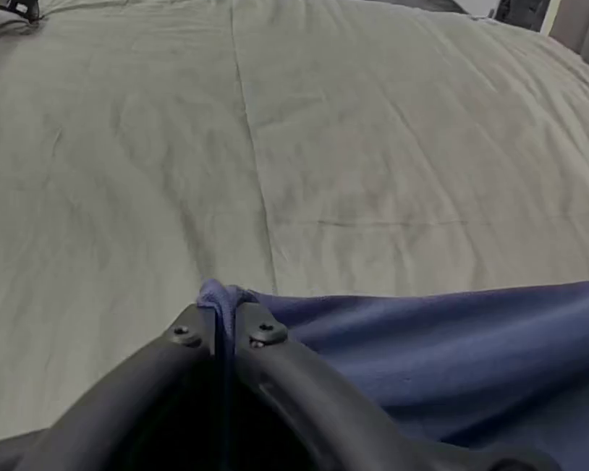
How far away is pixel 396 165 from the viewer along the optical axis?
1.534 feet

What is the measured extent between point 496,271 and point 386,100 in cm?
30.8

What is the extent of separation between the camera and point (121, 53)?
0.527 meters

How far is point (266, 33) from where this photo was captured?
0.665 metres

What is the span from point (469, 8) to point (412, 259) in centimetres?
319.6

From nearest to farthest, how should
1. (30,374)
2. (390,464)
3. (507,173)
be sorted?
(390,464) → (30,374) → (507,173)

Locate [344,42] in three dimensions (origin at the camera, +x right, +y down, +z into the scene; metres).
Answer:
(0.101, -0.351, 0.701)

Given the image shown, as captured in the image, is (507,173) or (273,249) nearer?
(273,249)

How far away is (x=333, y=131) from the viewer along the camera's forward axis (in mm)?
489

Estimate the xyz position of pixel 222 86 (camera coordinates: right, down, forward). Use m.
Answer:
(-0.094, -0.197, 0.513)

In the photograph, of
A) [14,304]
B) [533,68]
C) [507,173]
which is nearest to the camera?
[14,304]

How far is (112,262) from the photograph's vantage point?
30.4 cm

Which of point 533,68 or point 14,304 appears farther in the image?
point 533,68

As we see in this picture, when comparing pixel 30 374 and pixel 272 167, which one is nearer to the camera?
pixel 30 374

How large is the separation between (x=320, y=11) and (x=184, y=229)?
693 millimetres

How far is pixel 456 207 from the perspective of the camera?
17.29 inches

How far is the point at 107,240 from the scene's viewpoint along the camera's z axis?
315 mm

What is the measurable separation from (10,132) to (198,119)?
0.723ft

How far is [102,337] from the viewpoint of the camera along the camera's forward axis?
264 millimetres

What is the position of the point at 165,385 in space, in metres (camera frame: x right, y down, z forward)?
(-0.025, 0.032, 0.079)

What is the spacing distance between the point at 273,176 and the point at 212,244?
0.363ft

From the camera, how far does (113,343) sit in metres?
0.263

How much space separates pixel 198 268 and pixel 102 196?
0.117 metres
